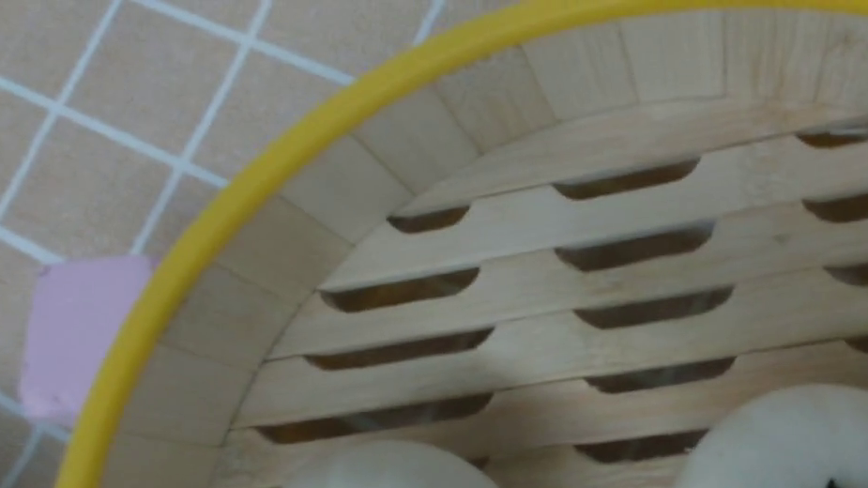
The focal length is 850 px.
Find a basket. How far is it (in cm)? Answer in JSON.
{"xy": [652, 207], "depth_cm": 17.8}
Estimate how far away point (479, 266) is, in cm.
18.1
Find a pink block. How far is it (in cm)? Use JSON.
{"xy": [89, 289], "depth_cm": 19.8}
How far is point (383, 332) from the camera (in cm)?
18.3
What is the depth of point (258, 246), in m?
0.163
